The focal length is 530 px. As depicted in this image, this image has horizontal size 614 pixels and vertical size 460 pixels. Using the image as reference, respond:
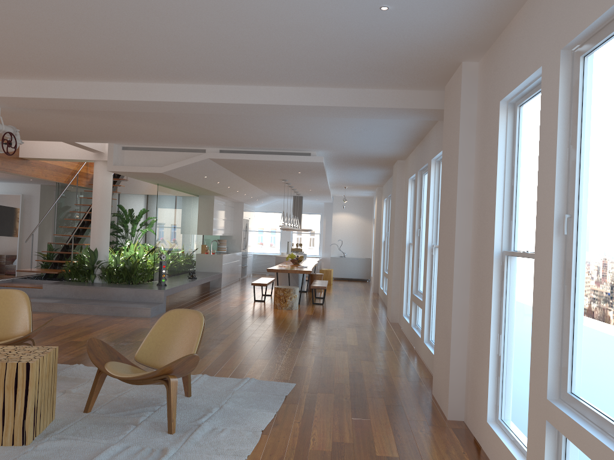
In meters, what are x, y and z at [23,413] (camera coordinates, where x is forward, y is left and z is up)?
(3.29, 1.76, -1.14)

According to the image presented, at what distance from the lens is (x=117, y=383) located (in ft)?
15.3

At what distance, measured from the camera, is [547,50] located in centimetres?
273

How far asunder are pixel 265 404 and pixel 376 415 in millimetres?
890

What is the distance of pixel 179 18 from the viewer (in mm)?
3547

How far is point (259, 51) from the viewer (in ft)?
13.6

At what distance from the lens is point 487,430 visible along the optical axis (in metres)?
3.50

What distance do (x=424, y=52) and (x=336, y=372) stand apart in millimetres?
3184

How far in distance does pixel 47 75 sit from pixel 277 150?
12.8 feet

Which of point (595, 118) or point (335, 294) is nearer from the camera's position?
point (595, 118)

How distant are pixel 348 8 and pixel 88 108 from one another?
3.45 meters

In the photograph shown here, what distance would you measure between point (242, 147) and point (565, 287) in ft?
20.8

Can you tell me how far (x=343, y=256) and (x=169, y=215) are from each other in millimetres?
7556

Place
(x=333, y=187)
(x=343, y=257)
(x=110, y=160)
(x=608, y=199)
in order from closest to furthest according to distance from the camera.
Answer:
(x=608, y=199) < (x=110, y=160) < (x=333, y=187) < (x=343, y=257)

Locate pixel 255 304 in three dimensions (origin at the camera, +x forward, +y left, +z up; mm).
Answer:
(10328, 996, -1450)

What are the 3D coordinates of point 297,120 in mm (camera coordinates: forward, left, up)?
(6108, 114, 1264)

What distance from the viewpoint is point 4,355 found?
11.3 feet

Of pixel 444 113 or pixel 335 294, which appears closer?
pixel 444 113

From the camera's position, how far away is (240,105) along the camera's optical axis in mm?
5196

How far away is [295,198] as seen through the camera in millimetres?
15524

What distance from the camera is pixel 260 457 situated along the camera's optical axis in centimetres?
329

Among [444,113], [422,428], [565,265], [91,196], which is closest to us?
[565,265]

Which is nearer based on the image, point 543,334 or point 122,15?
point 543,334
